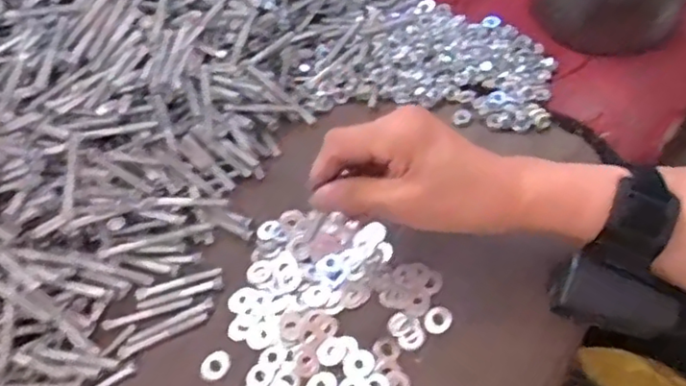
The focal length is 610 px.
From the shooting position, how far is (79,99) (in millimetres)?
467

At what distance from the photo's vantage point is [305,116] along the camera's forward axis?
20.18 inches

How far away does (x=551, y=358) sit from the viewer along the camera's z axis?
1.284ft

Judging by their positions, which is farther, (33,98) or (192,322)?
(33,98)

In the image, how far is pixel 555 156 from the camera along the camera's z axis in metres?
0.45

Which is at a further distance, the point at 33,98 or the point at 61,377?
the point at 33,98

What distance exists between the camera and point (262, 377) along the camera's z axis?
1.324 ft

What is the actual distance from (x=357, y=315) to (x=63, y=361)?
0.620 ft

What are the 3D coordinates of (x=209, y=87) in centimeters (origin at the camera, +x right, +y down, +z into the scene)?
(-10.2, -8.3, 48.6)

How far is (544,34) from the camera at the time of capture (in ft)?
1.73

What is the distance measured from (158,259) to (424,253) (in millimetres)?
189

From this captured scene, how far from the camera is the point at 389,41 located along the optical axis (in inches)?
20.52

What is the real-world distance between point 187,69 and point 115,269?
157mm

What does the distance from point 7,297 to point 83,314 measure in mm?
46

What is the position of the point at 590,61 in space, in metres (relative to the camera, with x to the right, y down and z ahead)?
(0.216, -0.114, 0.509)

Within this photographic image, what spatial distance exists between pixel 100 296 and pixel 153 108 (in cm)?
13.9

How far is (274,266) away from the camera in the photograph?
44.5 centimetres

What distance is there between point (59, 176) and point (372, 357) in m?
0.26

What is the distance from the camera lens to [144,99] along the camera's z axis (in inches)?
18.89

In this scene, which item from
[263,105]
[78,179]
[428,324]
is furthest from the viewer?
[263,105]

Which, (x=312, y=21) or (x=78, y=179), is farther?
(x=312, y=21)

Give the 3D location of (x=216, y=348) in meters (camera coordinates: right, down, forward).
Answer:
(-0.080, 0.099, 0.421)

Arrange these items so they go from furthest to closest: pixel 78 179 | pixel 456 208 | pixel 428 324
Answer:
pixel 78 179 → pixel 428 324 → pixel 456 208
